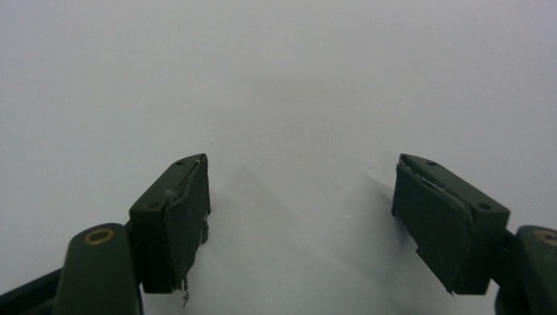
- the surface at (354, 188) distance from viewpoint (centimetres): 12
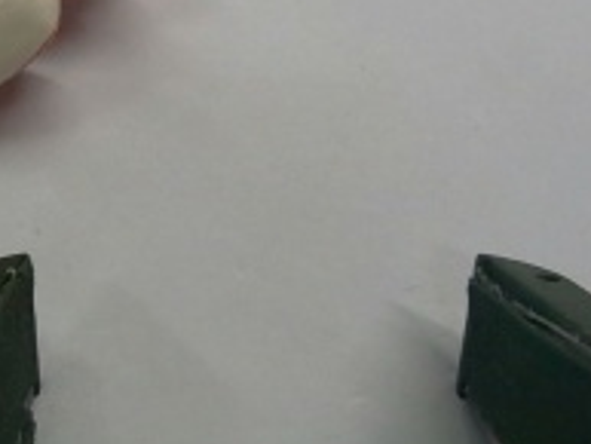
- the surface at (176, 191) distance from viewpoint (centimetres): 13
